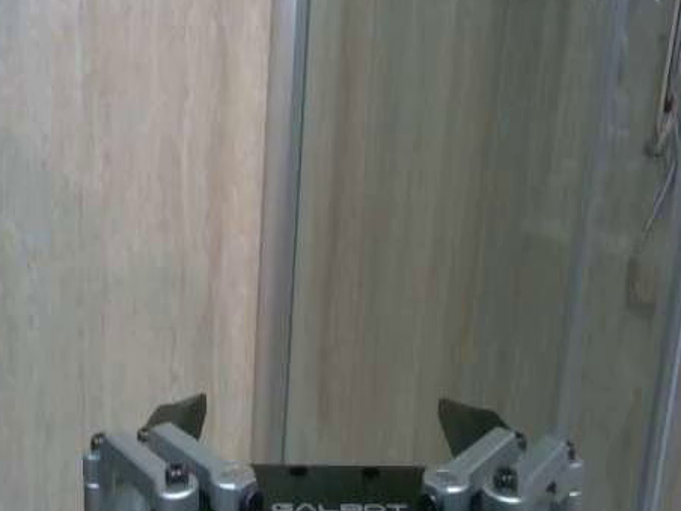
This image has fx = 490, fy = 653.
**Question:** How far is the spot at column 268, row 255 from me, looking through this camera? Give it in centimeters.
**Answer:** I'd say 63.6 cm.

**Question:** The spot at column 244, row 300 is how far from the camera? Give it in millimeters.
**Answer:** It's about 640 mm away.

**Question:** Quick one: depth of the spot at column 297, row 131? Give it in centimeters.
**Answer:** About 62.0 cm from the camera.

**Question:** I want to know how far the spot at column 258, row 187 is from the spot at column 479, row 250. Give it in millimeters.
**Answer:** My estimate is 280 mm.

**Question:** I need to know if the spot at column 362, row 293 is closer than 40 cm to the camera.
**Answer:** No.

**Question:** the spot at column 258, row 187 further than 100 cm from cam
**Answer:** No.

